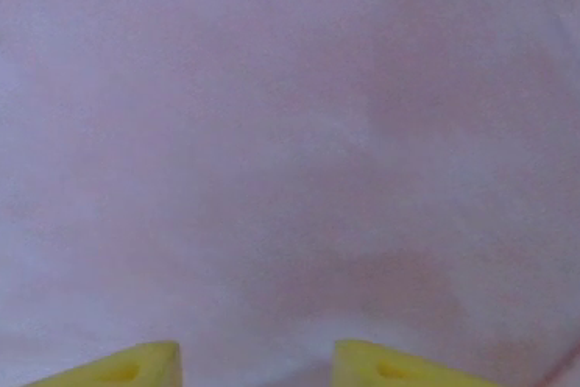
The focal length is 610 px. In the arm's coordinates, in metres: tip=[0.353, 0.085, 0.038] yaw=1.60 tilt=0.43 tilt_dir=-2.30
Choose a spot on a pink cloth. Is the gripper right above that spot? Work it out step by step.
Pink cloth: at (259, 66)
Where the gripper would land: (286, 318)
Error right in the picture ≈ -0.005 m
Error up in the picture ≈ 0.044 m
Picture right, in the arm's axes = (cos(yaw), sin(yaw)) = (cos(1.60), sin(1.60)) = (-0.029, 1.000)
Picture up, in the arm's axes = (-sin(yaw), cos(yaw)) = (-1.000, -0.029)
Move = error right × picture right + error up × picture up = -0.005 × (-0.029, 1.000) + 0.044 × (-1.000, -0.029) = (-0.044, -0.006) m
Goal = tip + move = (0.353, 0.085) + (-0.044, -0.006) = (0.309, 0.079) m
Length of the move = √((-0.044)² + (-0.006)²) = 0.044 m
Lined up (within 0.02 m)? 0.044 ≥ 0.02, so no
